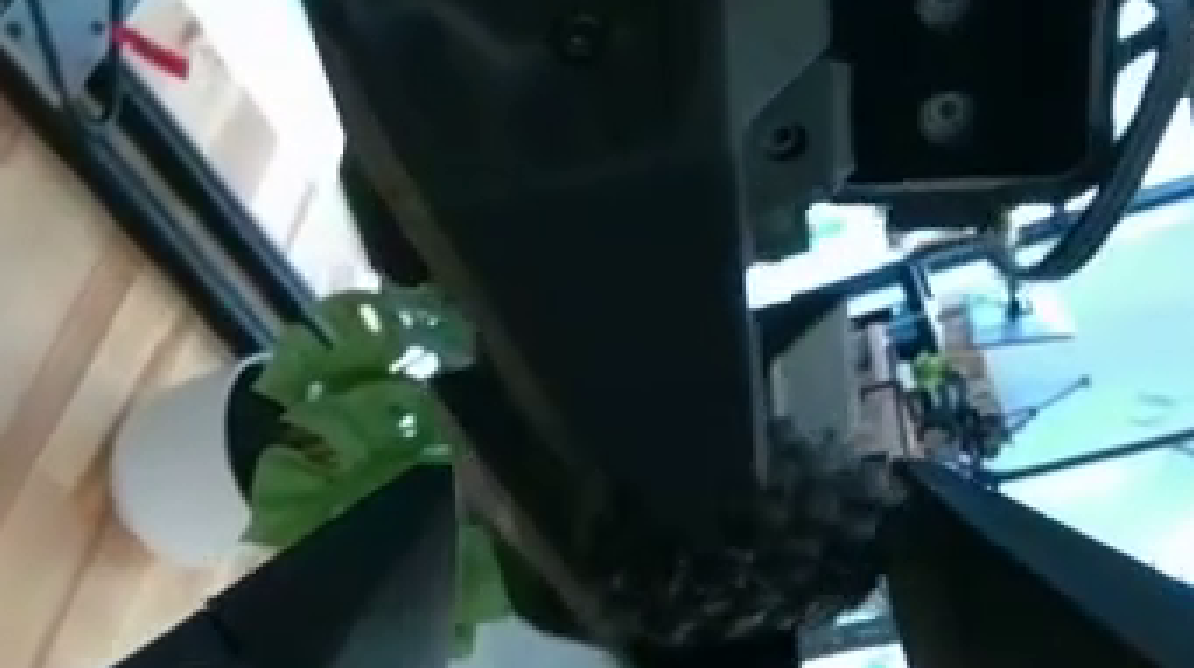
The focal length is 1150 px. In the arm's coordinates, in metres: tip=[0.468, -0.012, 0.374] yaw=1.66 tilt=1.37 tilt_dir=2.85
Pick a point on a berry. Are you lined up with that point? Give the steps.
Berry: at (733, 547)
Spot straight below the gripper: left of the image
Gap right in the image ≈ -0.011 m (measured in the arm's xy plane; from this camera angle, the point appears right of the landing spot)
Gap up in the image ≈ -0.011 m
Image right, in the arm's axes = (cos(yaw), sin(yaw)) = (cos(1.66), sin(1.66)) = (-0.089, 0.996)
Image up, in the arm's axes = (-sin(yaw), cos(yaw)) = (-0.996, -0.089)
Move = gap right × image right + gap up × image up = -0.011 × (-0.089, 0.996) + (-0.011) × (-0.996, -0.089) = (0.012, -0.010) m
New position = tip + move = (0.468, -0.012) + (0.012, -0.010) = (0.480, -0.022) m
Length of the move = √(0.012² + (-0.010)²) = 0.016 m
Lined up (within 0.02 m)? 0.016 < 0.02, so yes
